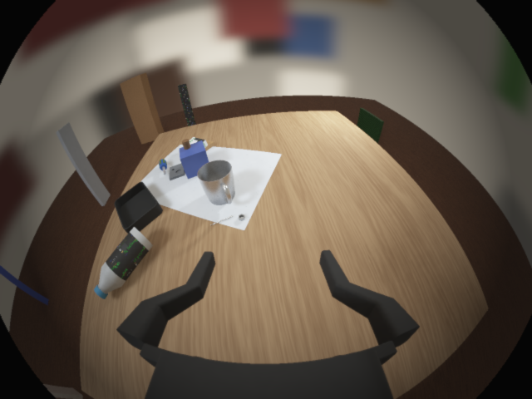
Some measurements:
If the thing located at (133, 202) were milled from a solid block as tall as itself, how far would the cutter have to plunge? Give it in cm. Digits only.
2.7
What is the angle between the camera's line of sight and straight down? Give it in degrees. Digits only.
44
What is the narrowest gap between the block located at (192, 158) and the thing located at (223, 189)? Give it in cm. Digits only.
7.6
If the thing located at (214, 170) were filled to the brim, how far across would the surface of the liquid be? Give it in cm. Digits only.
7.5
